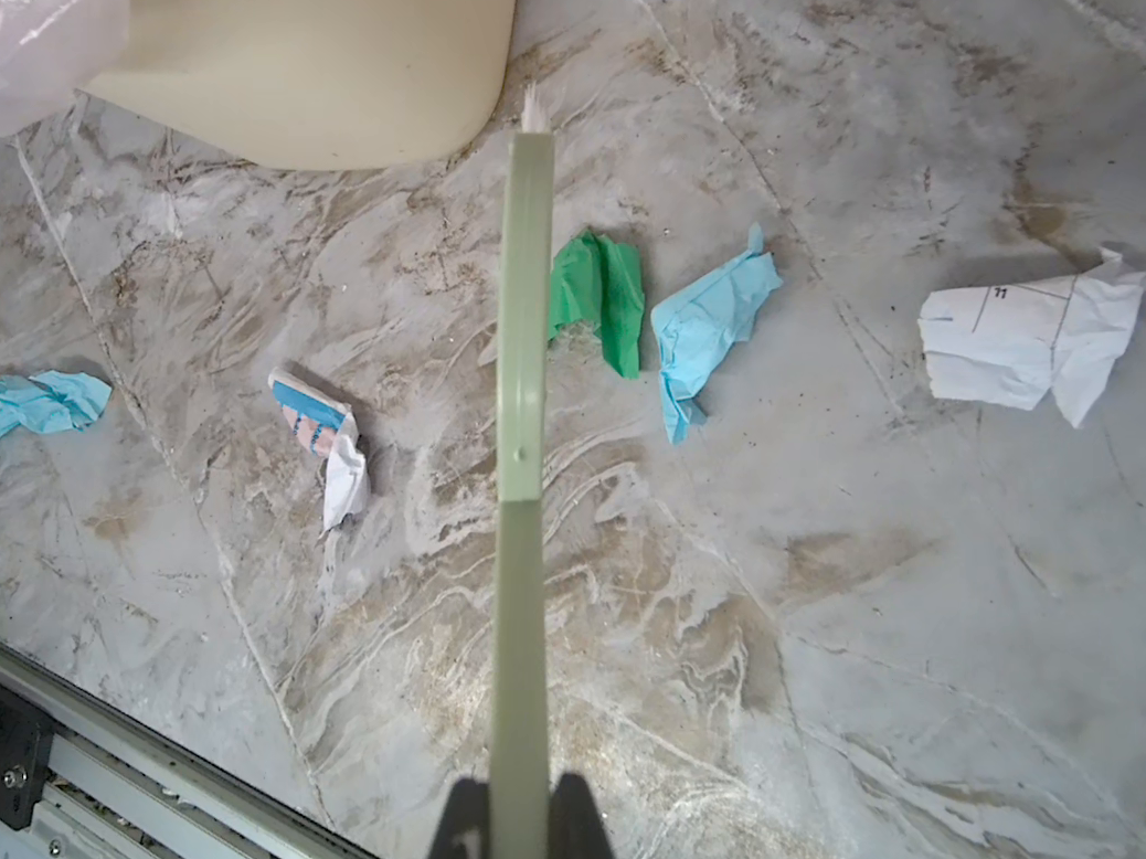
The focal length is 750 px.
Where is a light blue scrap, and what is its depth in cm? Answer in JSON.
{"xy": [708, 318], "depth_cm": 30.3}
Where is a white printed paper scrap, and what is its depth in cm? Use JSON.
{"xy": [1017, 340], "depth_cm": 26.2}
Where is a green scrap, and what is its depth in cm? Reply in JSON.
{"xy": [597, 290], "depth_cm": 32.8}
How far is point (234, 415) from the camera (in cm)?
44.3
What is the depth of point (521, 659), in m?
0.096
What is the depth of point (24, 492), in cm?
52.2
